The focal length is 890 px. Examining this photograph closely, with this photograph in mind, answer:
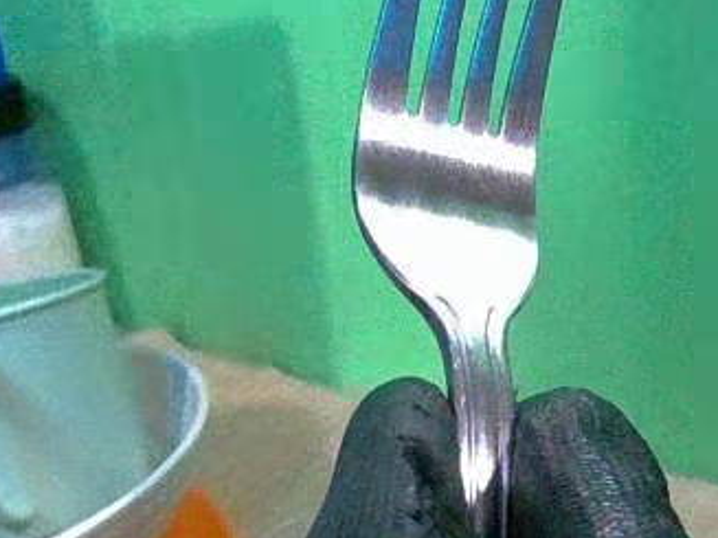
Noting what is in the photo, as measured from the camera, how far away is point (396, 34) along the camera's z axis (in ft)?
0.419

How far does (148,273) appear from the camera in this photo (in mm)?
507

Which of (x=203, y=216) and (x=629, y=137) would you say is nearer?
(x=629, y=137)

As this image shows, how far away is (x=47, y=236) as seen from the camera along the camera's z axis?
0.499m

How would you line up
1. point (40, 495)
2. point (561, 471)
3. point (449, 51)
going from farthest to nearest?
point (40, 495) → point (449, 51) → point (561, 471)

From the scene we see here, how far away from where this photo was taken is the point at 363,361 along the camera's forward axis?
1.367 ft

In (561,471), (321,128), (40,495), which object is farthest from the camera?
(321,128)

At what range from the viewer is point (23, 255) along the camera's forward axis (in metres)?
0.484

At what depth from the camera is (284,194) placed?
1.367 ft

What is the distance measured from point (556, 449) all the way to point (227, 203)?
0.374 metres

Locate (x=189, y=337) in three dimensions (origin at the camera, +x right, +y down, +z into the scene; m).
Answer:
(-0.094, 0.039, 0.504)

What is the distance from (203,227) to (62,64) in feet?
0.396

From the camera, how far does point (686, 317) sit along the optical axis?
1.003ft

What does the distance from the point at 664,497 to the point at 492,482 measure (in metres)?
0.022

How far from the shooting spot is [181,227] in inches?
18.59

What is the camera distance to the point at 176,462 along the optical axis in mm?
273

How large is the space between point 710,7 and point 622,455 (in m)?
0.231

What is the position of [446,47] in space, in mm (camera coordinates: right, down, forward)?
(12, -30, 125)

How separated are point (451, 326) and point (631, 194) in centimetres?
21.5

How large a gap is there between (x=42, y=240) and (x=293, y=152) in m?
0.172

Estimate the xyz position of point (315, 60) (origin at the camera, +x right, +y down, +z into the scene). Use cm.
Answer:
(-1.8, -8.5, 38.3)

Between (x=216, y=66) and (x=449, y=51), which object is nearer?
(x=449, y=51)

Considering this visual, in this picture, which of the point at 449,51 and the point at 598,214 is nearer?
the point at 449,51
